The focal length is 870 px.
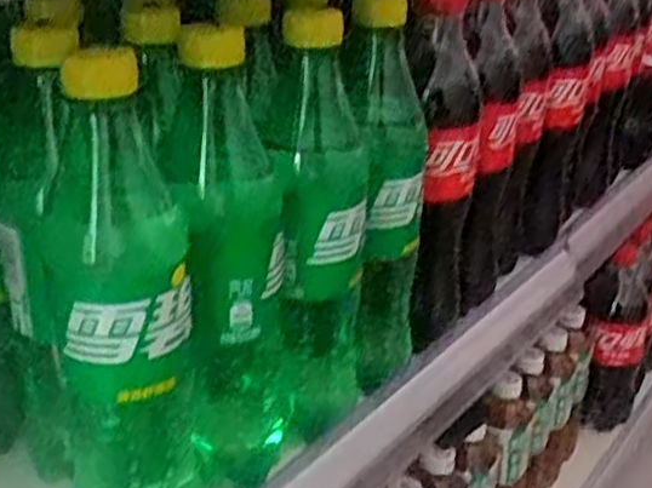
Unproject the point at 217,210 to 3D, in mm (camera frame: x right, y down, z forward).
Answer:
(-52, -16, 414)

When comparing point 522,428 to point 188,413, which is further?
point 522,428

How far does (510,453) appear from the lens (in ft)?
3.05

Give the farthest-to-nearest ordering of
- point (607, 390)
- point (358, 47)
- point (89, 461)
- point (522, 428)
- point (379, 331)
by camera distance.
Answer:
point (607, 390), point (522, 428), point (379, 331), point (358, 47), point (89, 461)

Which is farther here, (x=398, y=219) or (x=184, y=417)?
(x=398, y=219)

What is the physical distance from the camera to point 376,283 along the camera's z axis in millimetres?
527

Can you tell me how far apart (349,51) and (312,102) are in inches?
1.62

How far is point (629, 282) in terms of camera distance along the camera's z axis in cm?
120.5

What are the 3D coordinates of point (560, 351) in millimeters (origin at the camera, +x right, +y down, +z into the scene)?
(273, 126, 1025)

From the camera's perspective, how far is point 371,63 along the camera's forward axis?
0.48m

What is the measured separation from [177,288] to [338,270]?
0.400ft

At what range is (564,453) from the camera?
1153mm

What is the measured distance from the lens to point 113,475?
1.378 ft

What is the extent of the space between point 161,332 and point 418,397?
26.5cm

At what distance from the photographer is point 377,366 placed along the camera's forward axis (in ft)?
1.92

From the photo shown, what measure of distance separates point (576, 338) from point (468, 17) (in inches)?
23.42

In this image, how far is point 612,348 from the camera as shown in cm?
114.8

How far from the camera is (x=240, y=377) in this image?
465mm

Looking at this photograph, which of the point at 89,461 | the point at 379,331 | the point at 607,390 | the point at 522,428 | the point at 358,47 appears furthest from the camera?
the point at 607,390

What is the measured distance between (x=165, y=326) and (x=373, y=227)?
0.17m

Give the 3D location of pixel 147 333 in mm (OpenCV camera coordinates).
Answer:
(-75, 38, 360)

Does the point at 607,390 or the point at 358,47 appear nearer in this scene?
the point at 358,47

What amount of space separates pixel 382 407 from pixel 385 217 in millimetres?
129
